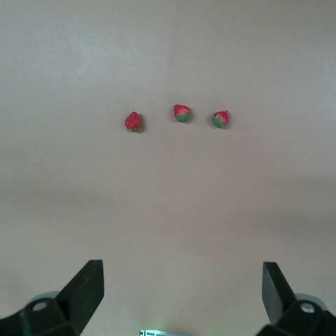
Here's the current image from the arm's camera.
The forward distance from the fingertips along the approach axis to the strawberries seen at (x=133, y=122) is 379 millimetres.
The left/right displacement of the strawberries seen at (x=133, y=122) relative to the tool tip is 122 millimetres left.
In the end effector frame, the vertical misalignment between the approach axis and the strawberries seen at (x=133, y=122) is 107 millimetres up.
